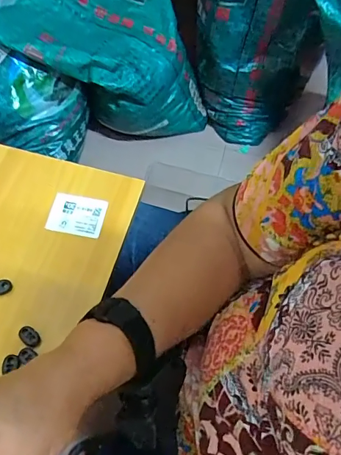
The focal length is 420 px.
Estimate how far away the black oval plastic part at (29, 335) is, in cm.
38.7
